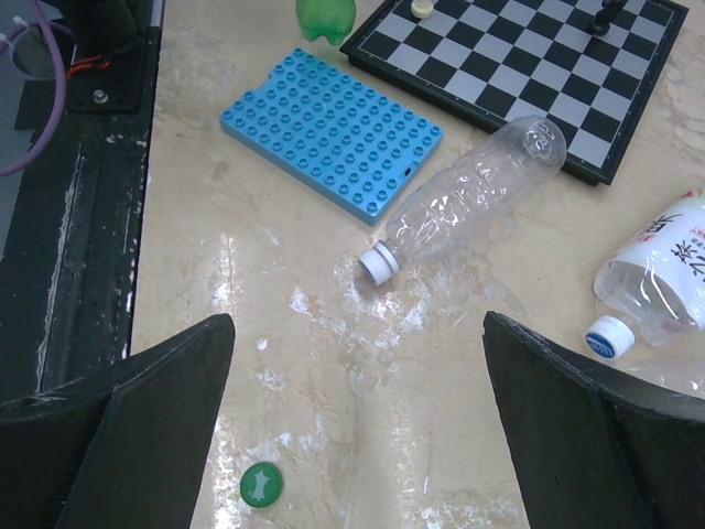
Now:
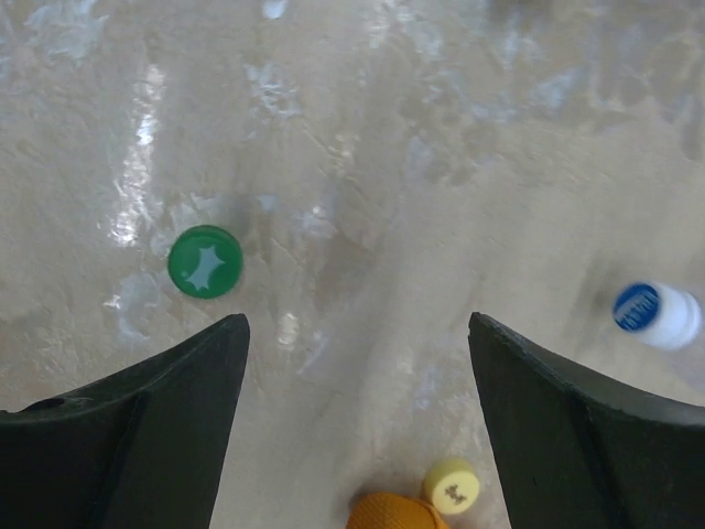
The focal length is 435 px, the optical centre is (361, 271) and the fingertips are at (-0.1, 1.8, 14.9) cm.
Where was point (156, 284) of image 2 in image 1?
[238, 511]
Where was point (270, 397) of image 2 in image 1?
out of view
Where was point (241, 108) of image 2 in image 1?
[259, 394]
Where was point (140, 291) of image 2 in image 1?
[229, 518]
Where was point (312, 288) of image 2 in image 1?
[327, 480]
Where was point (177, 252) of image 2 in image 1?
[244, 482]
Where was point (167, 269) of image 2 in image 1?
[241, 497]
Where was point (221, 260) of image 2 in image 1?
[267, 477]
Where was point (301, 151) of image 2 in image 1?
[295, 403]
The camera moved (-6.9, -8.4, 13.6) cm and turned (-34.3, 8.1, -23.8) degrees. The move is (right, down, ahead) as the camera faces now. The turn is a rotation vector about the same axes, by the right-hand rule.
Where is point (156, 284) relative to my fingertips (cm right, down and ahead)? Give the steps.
In image 1: (238, 511)
Lens distortion: small
Without the rotation = (238, 511) rotated by (34.3, -8.1, 23.8) degrees = (152, 163)
Shift in y = 163 - 284 = -121 px
Pixels from centre = 163 - 271 = -108 px
Depth = (focal length * move down - pixels from centre * move ahead) / shift = (435 * (-8.4) - (-108) * 13.6) / (-121) = (-3654 - (-1468.8)) / (-121) = -2185.2 / (-121) = 18.1 cm
Right of the camera = (x - centre x) * depth / focal length = (156 - 361) * 18.1 / 435 = -8.5 cm
Down from the camera = (y - centre y) * depth / focal length = (284 - 271) * 18.1 / 435 = 0.5 cm
From the fingertips = (right, down, depth) - fingertips = (-8.5, 0.5, 18.1) - (-0.1, 1.8, 14.9) = (-8.4, -1.3, 3.2) cm
If I closed now, would that point be between the fingertips? no
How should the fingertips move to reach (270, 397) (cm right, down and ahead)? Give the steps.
In image 1: out of view, so can't triangulate
Estimated depth: about 21.1 cm
Right of the camera = (x - centre x) * depth / focal length = (270 - 361) * 21.1 / 435 = -4.4 cm
Down from the camera = (y - centre y) * depth / focal length = (397 - 271) * 21.1 / 435 = 6.1 cm
From the fingertips = (right, down, depth) - fingertips = (-4.4, 6.1, 21.1) - (-0.1, 1.8, 14.9) = (-4.3, 4.3, 6.2) cm
If I closed now, would that point be between the fingertips? no
